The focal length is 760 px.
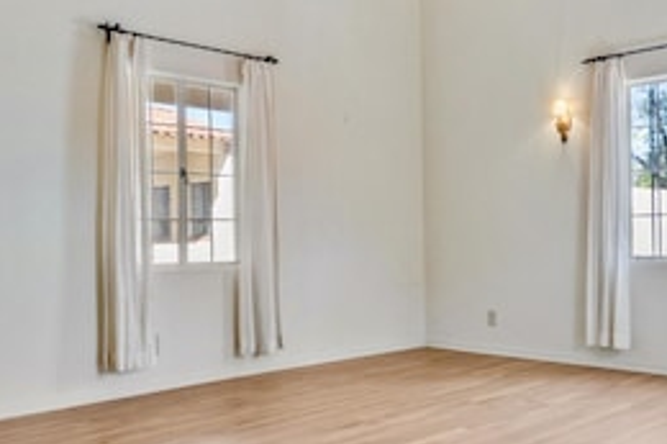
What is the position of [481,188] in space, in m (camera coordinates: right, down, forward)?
(1.34, -0.30, 6.87)

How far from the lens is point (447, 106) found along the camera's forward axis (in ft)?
23.5

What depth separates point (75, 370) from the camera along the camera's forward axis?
493 centimetres

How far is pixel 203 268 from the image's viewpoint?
221 inches

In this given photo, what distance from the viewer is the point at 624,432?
13.4ft

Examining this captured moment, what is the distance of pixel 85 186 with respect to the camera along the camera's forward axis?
16.4ft

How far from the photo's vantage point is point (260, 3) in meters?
6.05

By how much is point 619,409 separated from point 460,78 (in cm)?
352

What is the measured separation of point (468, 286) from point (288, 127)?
7.35 ft

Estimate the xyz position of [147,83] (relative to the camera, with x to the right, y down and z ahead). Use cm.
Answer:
(-126, -94, 521)

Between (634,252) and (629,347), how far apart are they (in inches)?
28.8

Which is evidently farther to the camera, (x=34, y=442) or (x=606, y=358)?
(x=606, y=358)

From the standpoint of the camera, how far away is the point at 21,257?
15.4 ft

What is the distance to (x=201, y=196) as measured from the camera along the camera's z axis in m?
5.64

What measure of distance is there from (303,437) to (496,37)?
13.8ft

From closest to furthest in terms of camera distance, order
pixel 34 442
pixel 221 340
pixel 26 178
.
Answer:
pixel 34 442
pixel 26 178
pixel 221 340

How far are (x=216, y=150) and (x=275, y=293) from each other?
1.18 metres

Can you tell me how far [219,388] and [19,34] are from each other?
2.68 m

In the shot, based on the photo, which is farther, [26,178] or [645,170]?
[645,170]

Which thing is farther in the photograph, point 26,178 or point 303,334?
point 303,334

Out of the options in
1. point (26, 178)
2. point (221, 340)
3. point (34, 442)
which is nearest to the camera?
point (34, 442)

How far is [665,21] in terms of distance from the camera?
569cm

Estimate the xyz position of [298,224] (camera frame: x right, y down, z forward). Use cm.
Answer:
(-28, 3, 627)
